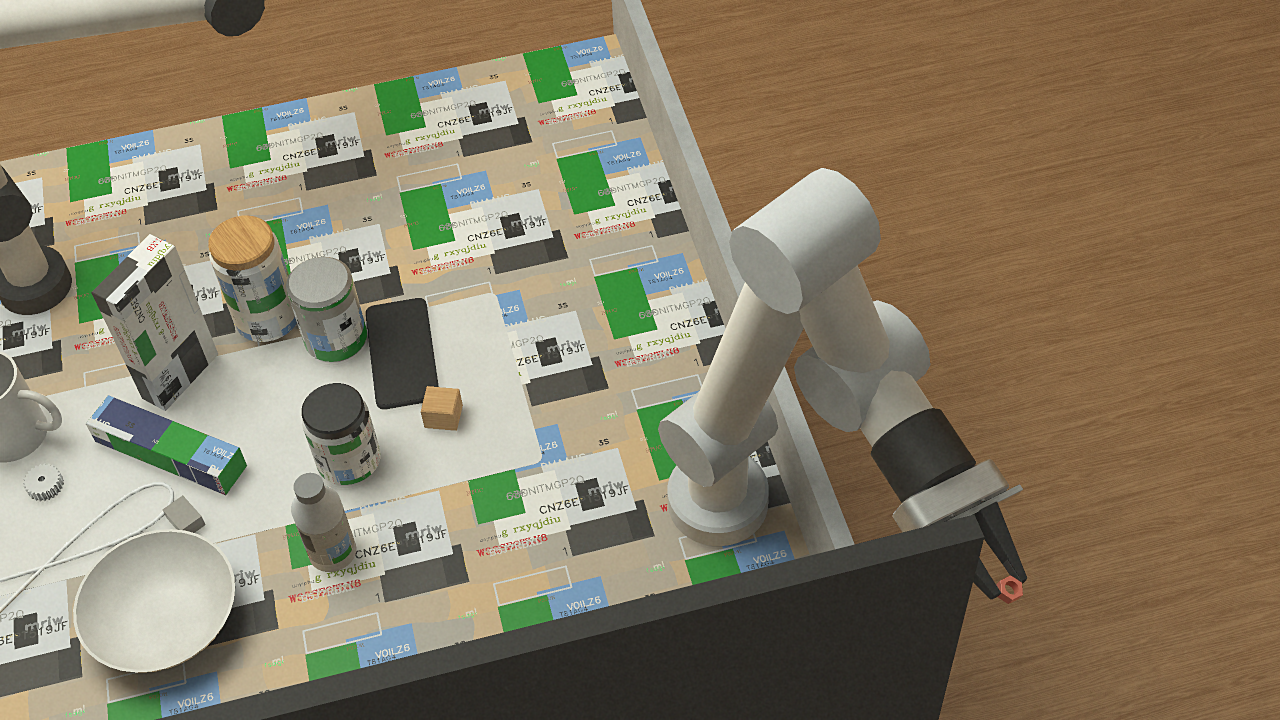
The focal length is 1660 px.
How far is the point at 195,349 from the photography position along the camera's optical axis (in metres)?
1.902

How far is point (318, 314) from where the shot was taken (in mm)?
1857

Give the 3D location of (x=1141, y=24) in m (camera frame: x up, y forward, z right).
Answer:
(0.651, 3.225, 0.972)

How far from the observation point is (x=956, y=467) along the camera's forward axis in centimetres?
141.5

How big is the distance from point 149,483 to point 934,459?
2.951ft

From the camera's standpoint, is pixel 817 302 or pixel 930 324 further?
pixel 930 324

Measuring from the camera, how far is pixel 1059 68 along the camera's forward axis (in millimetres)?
3162

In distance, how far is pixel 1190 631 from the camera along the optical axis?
2.450 m

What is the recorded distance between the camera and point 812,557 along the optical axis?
120.9 cm

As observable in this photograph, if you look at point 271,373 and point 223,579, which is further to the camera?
point 271,373

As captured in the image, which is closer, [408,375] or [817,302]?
[817,302]

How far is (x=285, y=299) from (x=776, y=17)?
5.357ft

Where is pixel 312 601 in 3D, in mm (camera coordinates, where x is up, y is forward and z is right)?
(-254, 1747, -344)

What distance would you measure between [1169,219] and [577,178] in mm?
1310

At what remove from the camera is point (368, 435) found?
1.790 metres

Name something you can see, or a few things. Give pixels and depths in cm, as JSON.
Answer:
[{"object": "block", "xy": [183, 515], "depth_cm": 179.4}, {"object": "mug", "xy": [21, 414], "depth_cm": 183.0}]

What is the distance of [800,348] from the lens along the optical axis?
2.788 metres

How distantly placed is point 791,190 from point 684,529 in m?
0.545
